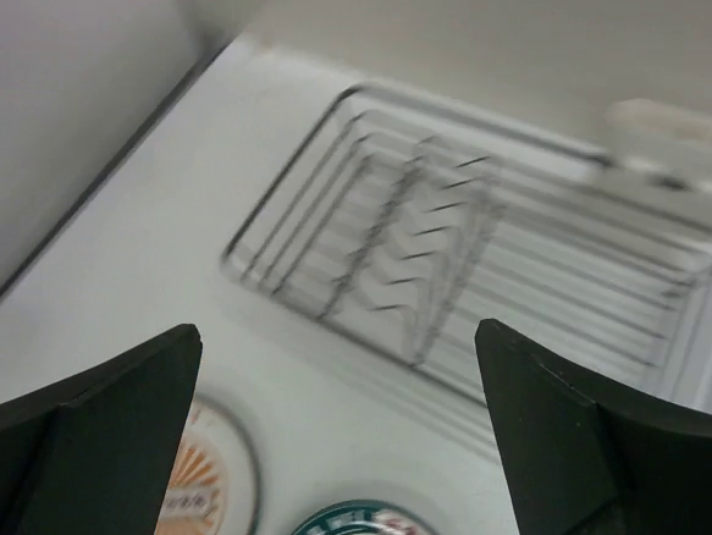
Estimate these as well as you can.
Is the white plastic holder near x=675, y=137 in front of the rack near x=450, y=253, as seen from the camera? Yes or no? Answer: Yes
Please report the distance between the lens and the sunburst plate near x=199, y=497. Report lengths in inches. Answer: 17.7in from the camera.
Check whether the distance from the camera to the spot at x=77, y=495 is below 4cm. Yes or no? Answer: No
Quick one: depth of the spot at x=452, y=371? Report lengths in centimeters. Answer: 46.8cm or so.
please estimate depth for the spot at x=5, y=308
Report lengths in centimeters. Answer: I'd estimate 58.6cm.
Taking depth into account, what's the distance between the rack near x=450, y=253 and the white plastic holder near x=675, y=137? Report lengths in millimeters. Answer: roughly 228mm
